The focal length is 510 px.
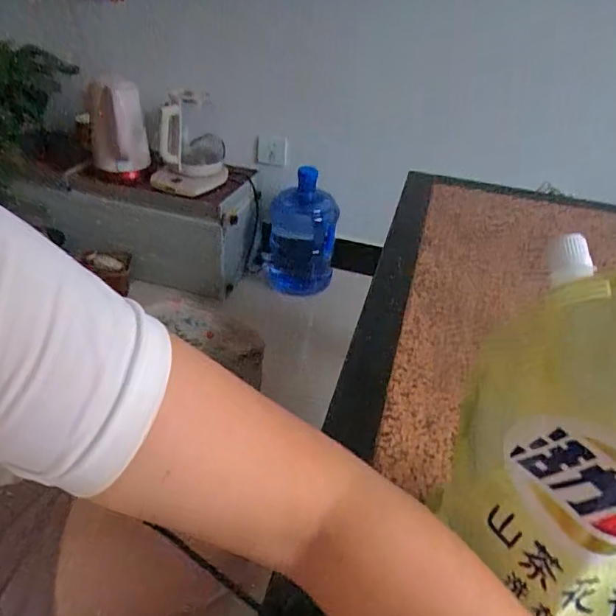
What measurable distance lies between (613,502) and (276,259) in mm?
1584

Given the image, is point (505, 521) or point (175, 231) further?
point (175, 231)

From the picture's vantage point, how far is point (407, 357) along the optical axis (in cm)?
57.1

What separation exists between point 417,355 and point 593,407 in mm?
312

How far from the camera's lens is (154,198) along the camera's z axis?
1486 millimetres

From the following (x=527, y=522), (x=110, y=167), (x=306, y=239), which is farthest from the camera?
(x=306, y=239)

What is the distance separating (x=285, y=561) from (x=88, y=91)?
1.59m

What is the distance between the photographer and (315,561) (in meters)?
0.26

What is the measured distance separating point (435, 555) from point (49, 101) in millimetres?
1746

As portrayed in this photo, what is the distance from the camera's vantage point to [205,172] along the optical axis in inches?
56.12

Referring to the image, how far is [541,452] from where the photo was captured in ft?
0.95

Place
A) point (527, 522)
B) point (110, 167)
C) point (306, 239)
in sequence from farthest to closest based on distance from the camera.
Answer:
point (306, 239)
point (110, 167)
point (527, 522)

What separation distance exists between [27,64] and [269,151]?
78.5cm

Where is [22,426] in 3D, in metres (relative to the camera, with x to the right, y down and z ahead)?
(-0.117, 0.049, 0.211)

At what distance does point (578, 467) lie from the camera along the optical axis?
0.883 feet

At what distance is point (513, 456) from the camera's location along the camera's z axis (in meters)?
0.30

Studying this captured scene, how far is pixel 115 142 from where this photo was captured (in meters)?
1.47

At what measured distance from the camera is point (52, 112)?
1.58 m

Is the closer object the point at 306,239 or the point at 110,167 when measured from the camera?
the point at 110,167

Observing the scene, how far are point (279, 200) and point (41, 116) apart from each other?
2.568 feet

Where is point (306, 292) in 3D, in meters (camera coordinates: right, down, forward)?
(-0.004, -0.051, 1.663)

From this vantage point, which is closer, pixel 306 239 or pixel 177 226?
pixel 177 226

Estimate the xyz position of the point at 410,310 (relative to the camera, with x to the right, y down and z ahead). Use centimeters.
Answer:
(12.7, 0.3, 63.3)
